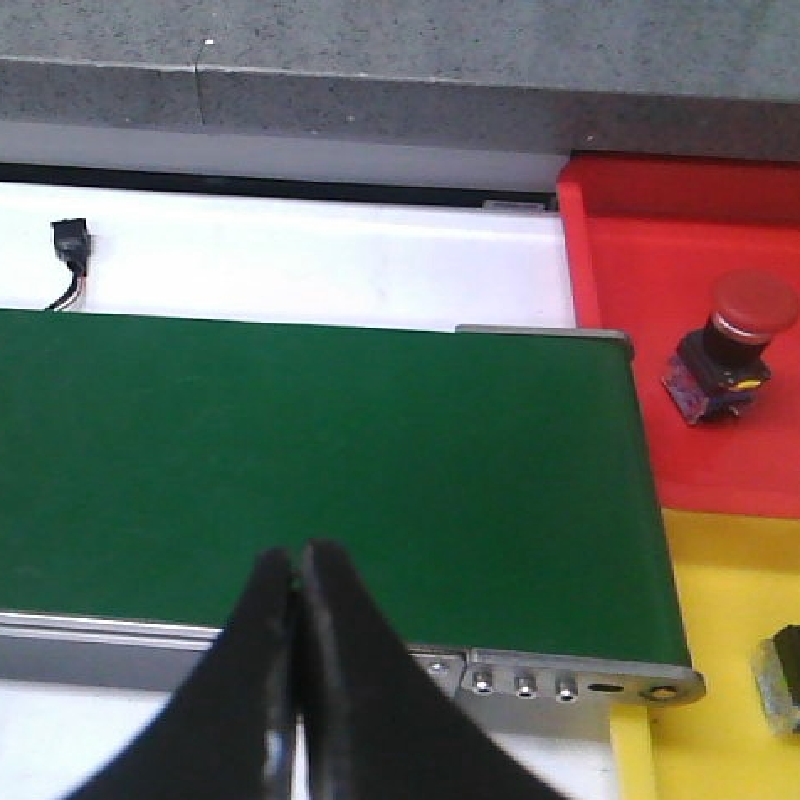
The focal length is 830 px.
1. Quick one: lateral offset from the jaws to the red button? In inches, please.
right: 8.0 inches
2. Relative to the gripper, is the yellow tray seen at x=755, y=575 on the left? Yes or no?
no
3. Determine if the end effector, advanced 30 inches along its pointing direction, would still be short of the red button. Yes or no?
no
4. how far till the fingertips are even with the yellow tray
In inches, please.
approx. 8.7 inches
